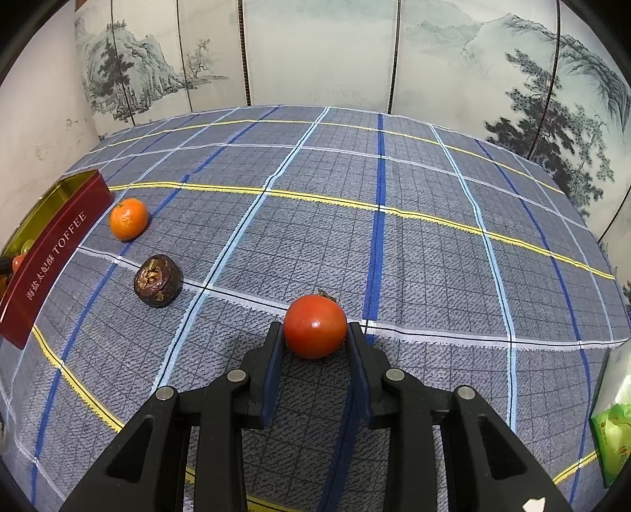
Question: To swap the places of the brown nut-like fruit located at (x=158, y=276) and the red tomato located at (x=314, y=326), which way in the image must the red tomato located at (x=314, y=326) move, right or left?
Answer: left

Question: With two side-by-side cameras at this spot, which would have the bigger pixel offset between views: the orange located at (x=130, y=216) or the red tomato located at (x=314, y=326)?
Answer: the red tomato

Question: Suppose two grippers wait at opposite side edges of the image. Which one, left or right, has the longer reach to the brown nut-like fruit located at (x=158, y=276)?
Answer: right

Question: If a scanner bar swept this photo starting at its right side, which would it pass over later, the orange located at (x=130, y=216) or the red tomato located at (x=314, y=326)?
Answer: the orange

